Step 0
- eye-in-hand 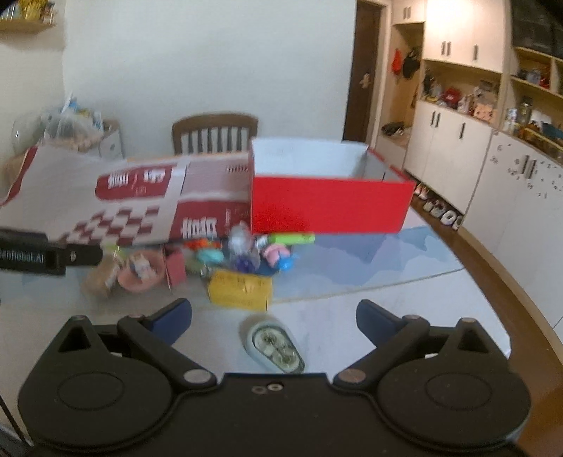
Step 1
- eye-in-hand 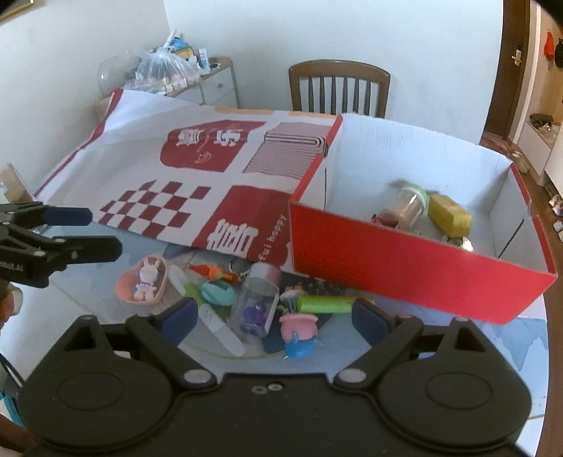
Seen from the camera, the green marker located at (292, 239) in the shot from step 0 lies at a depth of 15.6 in.
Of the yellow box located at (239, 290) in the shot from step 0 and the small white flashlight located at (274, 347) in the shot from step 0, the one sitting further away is the yellow box.
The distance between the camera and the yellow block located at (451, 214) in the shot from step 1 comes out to 11.0 in.
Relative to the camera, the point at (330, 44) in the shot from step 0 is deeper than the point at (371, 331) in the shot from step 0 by 40.3 in.
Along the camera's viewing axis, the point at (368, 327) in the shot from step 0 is 4.4 in out.
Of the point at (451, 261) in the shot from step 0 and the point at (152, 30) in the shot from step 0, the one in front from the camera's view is the point at (451, 261) in the shot from step 0.
